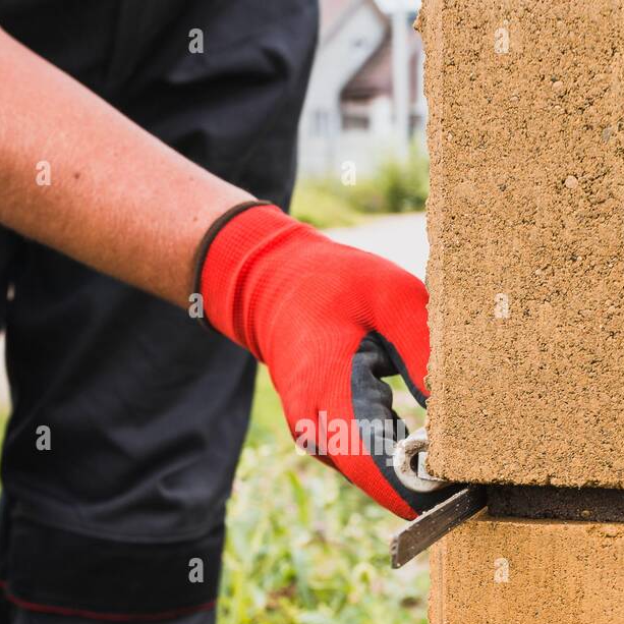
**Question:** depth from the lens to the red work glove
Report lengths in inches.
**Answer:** The red work glove sits about 36.2 in away.

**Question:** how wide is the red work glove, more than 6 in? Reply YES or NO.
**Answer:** NO.

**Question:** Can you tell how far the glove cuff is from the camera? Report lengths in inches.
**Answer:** I'd say 37.3 in.

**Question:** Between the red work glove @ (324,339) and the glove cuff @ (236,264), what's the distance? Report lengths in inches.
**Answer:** Best guess: 2.7 in.

